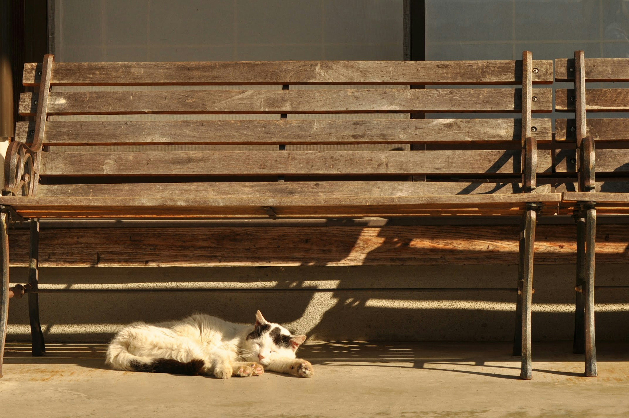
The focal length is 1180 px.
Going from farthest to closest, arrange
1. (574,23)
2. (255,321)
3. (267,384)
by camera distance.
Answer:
1. (574,23)
2. (255,321)
3. (267,384)

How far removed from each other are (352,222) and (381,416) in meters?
2.67

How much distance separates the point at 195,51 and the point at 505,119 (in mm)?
2623

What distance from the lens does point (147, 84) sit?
19.7 ft

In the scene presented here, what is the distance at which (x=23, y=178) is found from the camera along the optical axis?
5.37 m

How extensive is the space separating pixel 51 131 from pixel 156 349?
146 centimetres

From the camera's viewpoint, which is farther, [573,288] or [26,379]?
[573,288]

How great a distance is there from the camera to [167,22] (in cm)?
774

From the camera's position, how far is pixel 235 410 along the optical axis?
12.4 ft

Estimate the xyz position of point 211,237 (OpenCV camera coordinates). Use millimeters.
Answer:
(-521, 143, 5969)

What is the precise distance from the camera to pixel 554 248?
19.4 ft

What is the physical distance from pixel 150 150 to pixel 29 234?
1.74 metres

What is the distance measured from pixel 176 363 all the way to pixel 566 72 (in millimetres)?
2483

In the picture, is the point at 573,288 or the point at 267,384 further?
the point at 573,288

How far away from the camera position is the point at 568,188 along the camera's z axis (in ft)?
18.8

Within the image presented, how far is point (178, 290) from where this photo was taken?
576 centimetres

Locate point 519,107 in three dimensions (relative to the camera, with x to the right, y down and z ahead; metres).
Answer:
(1.02, -0.51, 5.84)

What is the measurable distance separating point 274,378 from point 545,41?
136 inches

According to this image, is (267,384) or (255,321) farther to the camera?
(255,321)

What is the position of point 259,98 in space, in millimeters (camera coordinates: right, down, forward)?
(-280, -564, 6008)

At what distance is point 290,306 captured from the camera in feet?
21.1

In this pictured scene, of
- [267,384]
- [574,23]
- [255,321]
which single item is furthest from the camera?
[574,23]

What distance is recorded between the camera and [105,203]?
14.8ft
